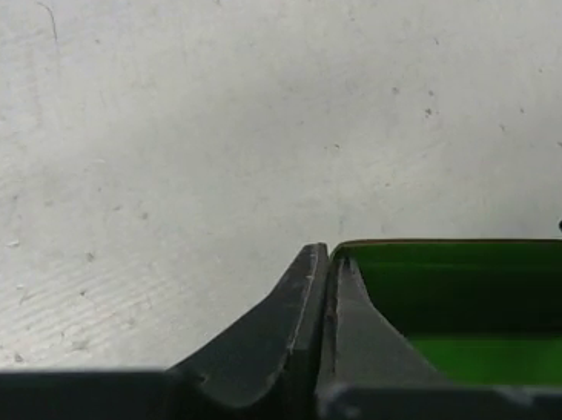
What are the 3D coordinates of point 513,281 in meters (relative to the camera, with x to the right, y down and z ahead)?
(0.064, 0.020, 0.161)

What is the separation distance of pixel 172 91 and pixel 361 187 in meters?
0.087

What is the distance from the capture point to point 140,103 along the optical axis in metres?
0.246

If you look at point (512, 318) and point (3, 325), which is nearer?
point (512, 318)

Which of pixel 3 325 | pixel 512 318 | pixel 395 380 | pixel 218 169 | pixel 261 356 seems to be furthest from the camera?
pixel 218 169

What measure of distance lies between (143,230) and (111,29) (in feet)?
0.281

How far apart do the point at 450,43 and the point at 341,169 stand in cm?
9.0

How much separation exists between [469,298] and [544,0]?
0.216 meters

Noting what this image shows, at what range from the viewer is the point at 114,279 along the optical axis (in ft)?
0.741

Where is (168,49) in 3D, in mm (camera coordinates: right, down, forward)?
(-46, -67, 255)

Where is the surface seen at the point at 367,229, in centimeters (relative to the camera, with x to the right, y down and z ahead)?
(3.6, 0.8, 24.9)

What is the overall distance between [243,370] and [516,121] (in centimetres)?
24.4

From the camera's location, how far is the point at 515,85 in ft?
0.932

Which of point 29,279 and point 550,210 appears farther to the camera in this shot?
point 550,210

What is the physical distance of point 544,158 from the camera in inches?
10.85

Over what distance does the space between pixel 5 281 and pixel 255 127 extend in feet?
0.352

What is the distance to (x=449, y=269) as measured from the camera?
0.156 meters

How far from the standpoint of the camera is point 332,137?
10.14 inches

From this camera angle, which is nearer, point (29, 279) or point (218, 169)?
point (29, 279)

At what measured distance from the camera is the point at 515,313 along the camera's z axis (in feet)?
0.538

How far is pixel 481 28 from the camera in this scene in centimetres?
28.9

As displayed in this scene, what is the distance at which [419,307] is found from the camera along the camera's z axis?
0.159 meters

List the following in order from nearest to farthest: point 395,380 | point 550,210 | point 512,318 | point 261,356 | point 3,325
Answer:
point 395,380 → point 261,356 → point 512,318 → point 3,325 → point 550,210
